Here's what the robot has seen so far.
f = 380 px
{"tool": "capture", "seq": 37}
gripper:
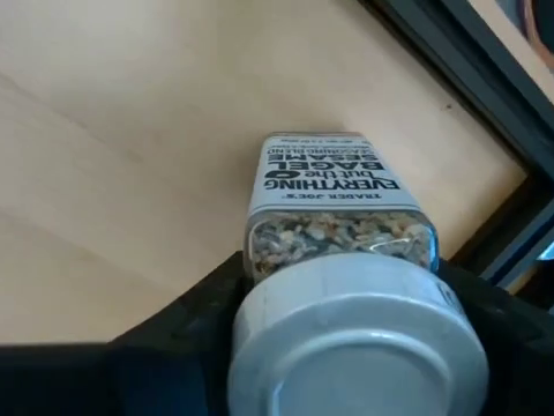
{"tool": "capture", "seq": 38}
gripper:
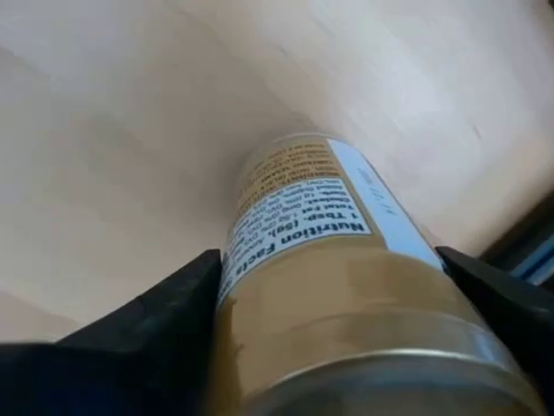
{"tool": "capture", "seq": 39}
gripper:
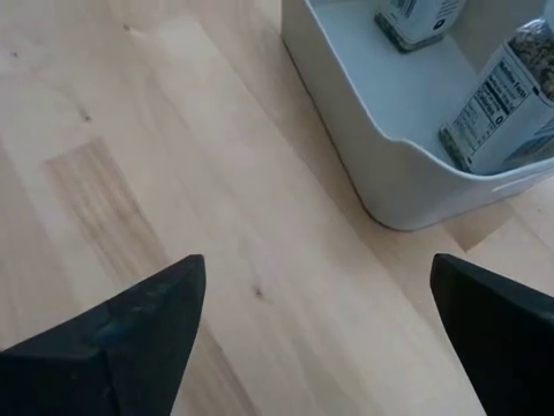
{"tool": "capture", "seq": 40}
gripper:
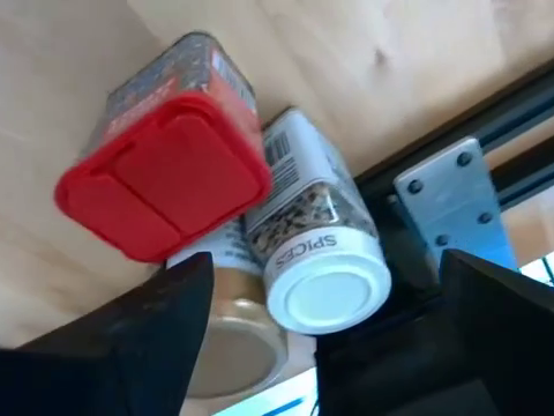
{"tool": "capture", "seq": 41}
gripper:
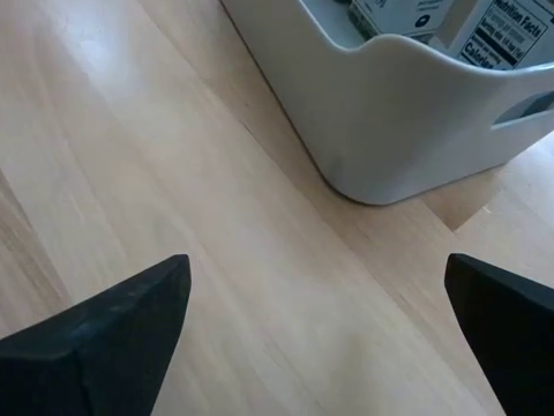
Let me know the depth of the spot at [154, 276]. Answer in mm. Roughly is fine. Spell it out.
Eighty-nine millimetres
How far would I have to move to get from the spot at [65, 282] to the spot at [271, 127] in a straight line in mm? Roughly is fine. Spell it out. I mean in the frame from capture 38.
One hundred fifteen millimetres
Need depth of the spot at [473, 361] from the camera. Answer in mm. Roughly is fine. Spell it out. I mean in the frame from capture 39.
Ninety-one millimetres
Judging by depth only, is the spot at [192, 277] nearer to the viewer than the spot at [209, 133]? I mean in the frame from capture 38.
Yes
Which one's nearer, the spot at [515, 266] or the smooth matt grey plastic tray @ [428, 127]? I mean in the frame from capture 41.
The smooth matt grey plastic tray @ [428, 127]
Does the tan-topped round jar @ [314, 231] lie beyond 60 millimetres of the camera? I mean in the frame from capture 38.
Yes
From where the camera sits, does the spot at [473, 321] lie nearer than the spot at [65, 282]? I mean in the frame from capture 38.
Yes
